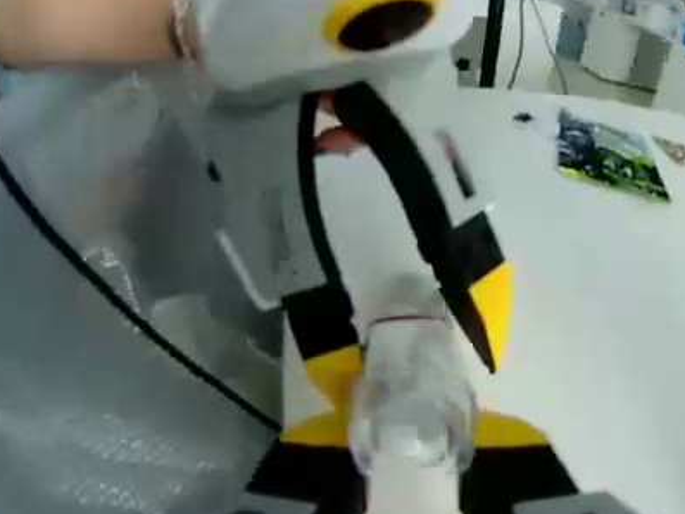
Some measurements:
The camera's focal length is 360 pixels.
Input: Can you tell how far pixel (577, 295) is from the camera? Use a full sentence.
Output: Measured from the camera, pixel (577, 295) is 181 mm away.
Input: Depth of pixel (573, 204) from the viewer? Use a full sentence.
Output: Pixel (573, 204) lies at roughly 237 mm from the camera.
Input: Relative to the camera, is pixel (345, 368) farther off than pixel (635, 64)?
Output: no
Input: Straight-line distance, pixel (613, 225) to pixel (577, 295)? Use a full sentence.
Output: Measured point to point, pixel (613, 225) and pixel (577, 295) are 90 mm apart.
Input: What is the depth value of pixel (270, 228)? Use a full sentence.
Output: Looking through the camera, pixel (270, 228) is about 111 mm away.
